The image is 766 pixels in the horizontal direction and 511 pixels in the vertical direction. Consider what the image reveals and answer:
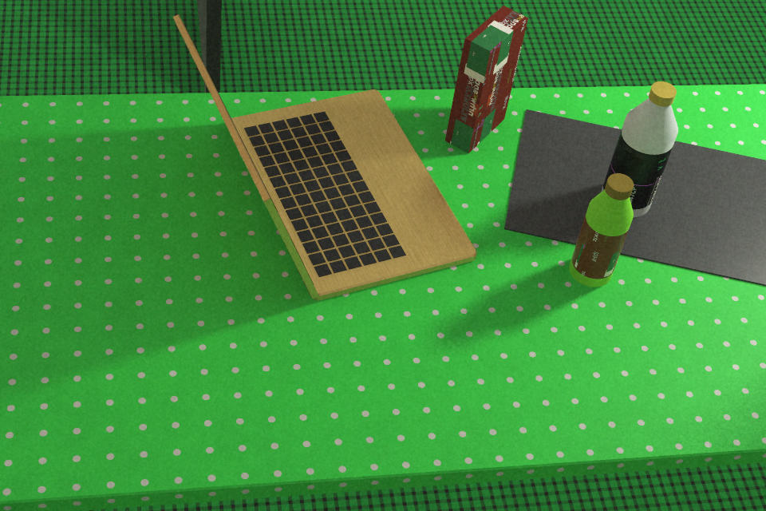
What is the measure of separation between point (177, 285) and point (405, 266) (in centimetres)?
26.6

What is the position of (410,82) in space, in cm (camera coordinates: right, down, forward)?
(6.4, -40.4, 305.3)

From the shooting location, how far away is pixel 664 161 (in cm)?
158.4

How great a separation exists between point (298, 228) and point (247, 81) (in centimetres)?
149.7

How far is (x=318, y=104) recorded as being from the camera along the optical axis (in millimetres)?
1710

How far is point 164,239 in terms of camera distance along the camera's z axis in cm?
153.9

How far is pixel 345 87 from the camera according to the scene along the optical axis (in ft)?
9.898

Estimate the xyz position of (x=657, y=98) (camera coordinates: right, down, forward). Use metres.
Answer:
(0.320, -0.183, 1.525)

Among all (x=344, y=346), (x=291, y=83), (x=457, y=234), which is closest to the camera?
(x=344, y=346)

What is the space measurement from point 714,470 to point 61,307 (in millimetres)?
1404

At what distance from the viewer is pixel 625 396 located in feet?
4.783

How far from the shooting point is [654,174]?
5.225ft

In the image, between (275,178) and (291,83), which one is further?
(291,83)

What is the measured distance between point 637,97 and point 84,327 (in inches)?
32.74

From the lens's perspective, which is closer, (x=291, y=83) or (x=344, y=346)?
(x=344, y=346)

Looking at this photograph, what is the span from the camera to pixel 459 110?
5.439 ft

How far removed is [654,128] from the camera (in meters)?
1.544
